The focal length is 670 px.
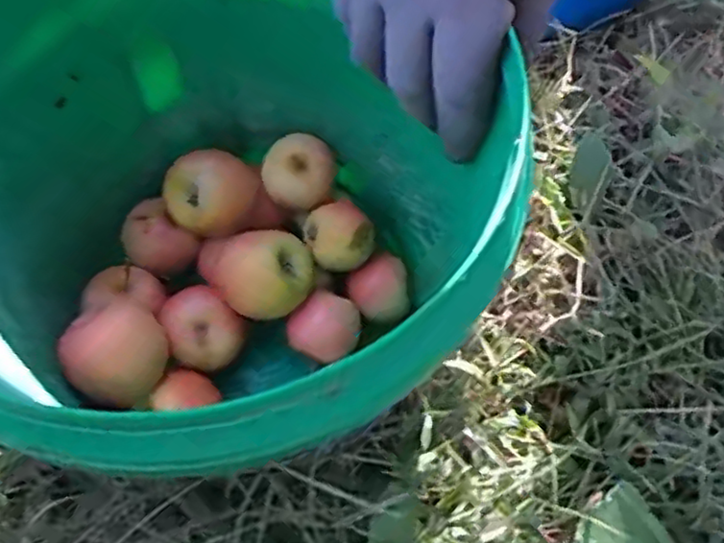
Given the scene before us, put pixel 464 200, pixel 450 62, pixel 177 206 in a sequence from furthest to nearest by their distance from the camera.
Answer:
1. pixel 177 206
2. pixel 464 200
3. pixel 450 62

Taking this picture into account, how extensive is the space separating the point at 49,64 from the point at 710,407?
17.39 inches

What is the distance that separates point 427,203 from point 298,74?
112 millimetres

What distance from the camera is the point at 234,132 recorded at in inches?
18.23

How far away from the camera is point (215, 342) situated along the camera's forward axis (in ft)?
1.409

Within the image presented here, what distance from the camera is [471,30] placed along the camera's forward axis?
0.841ft

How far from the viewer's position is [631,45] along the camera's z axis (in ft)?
1.827

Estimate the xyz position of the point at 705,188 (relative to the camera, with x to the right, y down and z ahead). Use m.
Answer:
(0.259, -0.063, 0.504)

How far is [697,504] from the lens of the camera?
38.3cm

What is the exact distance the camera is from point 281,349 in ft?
1.485

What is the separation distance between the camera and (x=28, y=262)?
1.267ft

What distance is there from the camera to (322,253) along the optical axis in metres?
0.433

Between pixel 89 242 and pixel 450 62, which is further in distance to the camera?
pixel 89 242

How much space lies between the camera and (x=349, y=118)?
42.1 centimetres

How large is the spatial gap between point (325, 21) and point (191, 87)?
0.353ft

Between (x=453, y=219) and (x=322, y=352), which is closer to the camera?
(x=453, y=219)

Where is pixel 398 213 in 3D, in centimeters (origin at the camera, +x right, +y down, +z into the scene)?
(2.5, -3.9, 45.2)

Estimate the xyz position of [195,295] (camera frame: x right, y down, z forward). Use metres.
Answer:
(-0.108, 0.015, 0.435)

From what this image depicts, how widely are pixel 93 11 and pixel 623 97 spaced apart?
393 millimetres

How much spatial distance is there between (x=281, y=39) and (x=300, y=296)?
15.4 cm

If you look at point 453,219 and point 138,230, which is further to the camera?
point 138,230

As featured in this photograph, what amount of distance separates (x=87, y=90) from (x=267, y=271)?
14.4cm

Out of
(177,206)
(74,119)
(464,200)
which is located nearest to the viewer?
(464,200)
